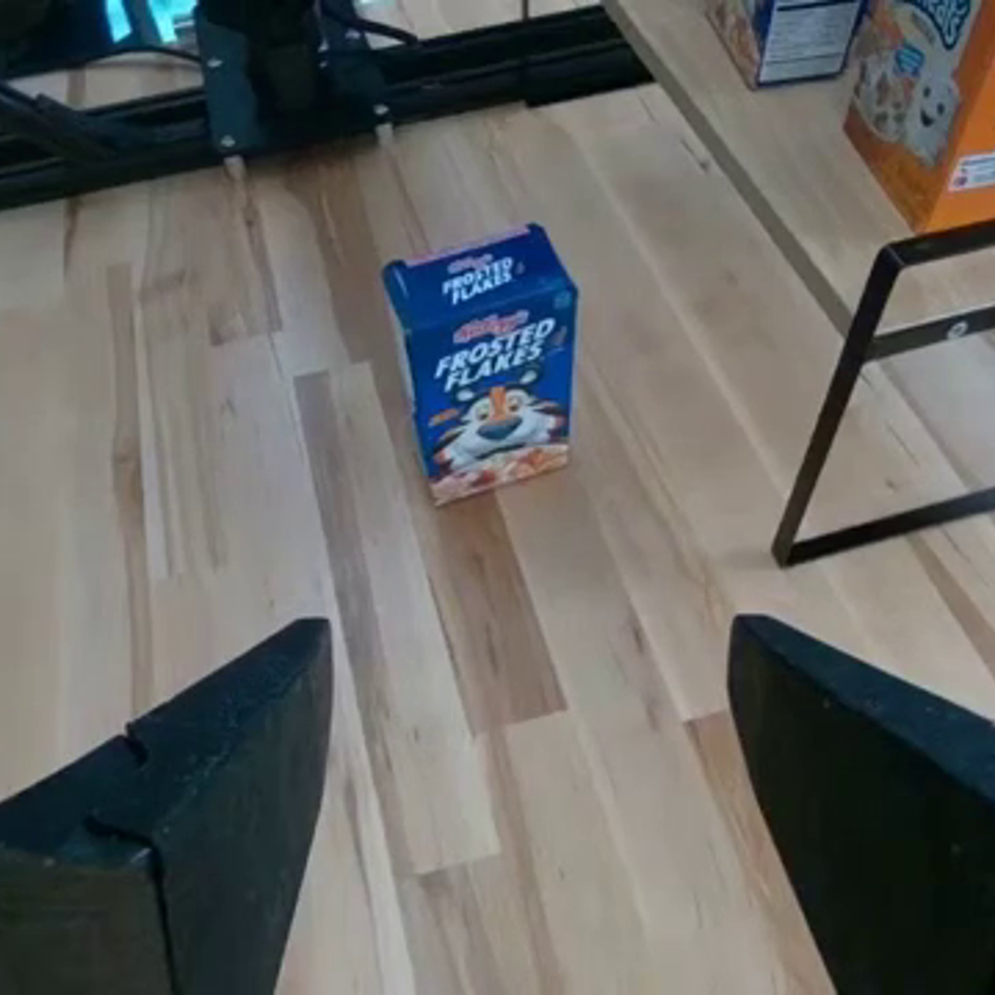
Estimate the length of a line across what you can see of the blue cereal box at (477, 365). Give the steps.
True size ~ 7.4 cm
Opposite edges: (410, 384), (573, 339)
Size in pixels = sqrt((573 - 410)**2 + (384 - 339)**2) = 169 px
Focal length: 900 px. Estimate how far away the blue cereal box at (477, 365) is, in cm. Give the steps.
Depth = focal length * true size / size in pixels = 900 * 7.4 / 169 = 39.4 cm
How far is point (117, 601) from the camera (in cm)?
43.5
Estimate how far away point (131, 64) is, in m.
0.718
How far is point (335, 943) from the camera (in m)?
0.340
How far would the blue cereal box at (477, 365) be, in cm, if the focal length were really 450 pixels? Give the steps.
Depth = focal length * true size / size in pixels = 450 * 7.4 / 169 = 19.7 cm
